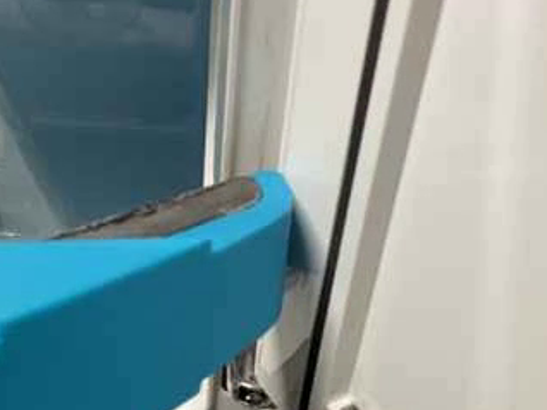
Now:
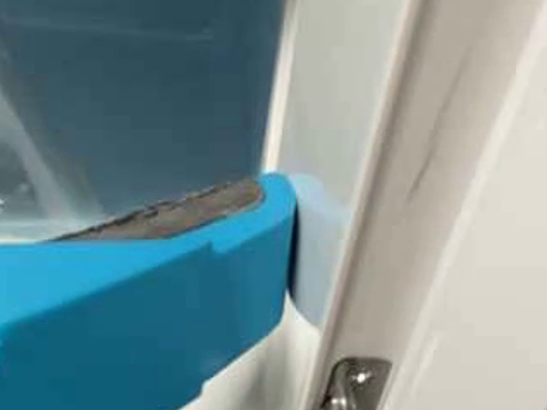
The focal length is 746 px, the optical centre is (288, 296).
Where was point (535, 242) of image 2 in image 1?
[304, 201]
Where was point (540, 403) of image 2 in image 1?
[316, 296]
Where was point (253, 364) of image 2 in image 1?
hidden
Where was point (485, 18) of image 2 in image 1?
[271, 85]
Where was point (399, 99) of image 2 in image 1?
[237, 131]
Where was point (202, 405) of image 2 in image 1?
hidden
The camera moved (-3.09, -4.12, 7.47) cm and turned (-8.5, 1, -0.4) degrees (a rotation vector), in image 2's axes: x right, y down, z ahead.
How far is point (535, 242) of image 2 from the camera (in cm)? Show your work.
Same point in image 1: (304, 201)
Lens distortion: small
Corrected for the turn = (304, 201) rotated by (8.5, -1, 0.4) degrees = (292, 86)
Parallax in x = 292 - 535 = -243 px
Pixels from centre = 292 - 288 = 4 px
Depth = (focal length * move right - pixels from centre * move ahead) / parallax = (746 * (-3.09) - 4 * 7.47) / (-243) = (-2305.14 - 29.88) / (-243) = -2335.02 / (-243) = 9.6 cm
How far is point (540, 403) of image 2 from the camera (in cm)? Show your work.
Same point in image 1: (316, 296)
Lens distortion: small
Corrected for the turn = (316, 296) rotated by (8.5, -1, 0.4) degrees = (304, 185)
Parallax in x = 304 - 540 = -236 px
Pixels from centre = 304 - 288 = 16 px
Depth = (focal length * move right - pixels from centre * move ahead) / parallax = (746 * (-3.09) - 16 * 7.47) / (-236) = (-2305.14 - 119.52) / (-236) = -2424.66 / (-236) = 10.3 cm
